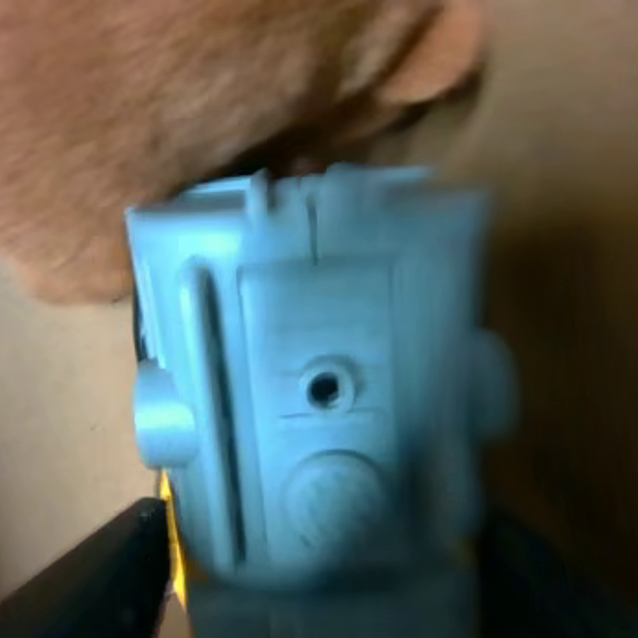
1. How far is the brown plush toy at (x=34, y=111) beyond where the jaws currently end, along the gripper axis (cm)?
1.9 cm.
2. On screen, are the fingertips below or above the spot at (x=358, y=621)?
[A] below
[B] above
[B]
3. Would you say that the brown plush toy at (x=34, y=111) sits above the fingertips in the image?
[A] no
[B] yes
[B]
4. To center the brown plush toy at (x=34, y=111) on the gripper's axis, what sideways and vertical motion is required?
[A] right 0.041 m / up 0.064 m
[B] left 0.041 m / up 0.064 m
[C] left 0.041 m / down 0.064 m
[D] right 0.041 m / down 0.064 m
[B]
